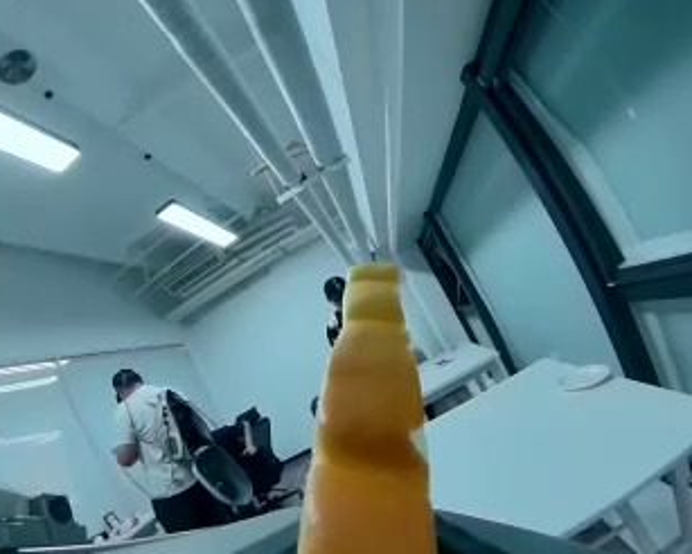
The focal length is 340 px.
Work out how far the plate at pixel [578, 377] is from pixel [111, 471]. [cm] About 361.2 cm
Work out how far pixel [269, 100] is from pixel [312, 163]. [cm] About 117.8 cm
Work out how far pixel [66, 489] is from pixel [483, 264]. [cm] About 367.8 cm
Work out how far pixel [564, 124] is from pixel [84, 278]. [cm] About 438.4 cm
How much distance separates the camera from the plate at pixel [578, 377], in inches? About 30.9 in
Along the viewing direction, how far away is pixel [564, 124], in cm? About 89.9 cm
